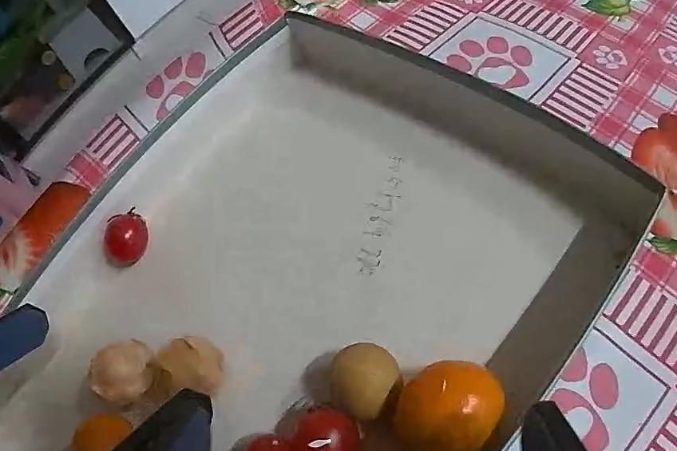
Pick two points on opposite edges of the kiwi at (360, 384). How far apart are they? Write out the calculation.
Actual size ≈ 2.5 cm
Endpoints: (345, 412), (382, 347)
Size in the image = √((382 - 345)² + (412 - 347)²) = 75 px
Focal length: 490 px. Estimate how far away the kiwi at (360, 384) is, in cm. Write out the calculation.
Distance from the camera = focal length × actual size / size in the image = 490 × 2.5 / 75 = 16.3 cm
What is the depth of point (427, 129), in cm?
22.1
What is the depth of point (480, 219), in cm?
19.8
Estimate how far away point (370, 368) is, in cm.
15.9
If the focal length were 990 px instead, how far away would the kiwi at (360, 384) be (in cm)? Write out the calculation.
Distance from the camera = focal length × actual size / size in the image = 990 × 2.5 / 75 = 33.0 cm
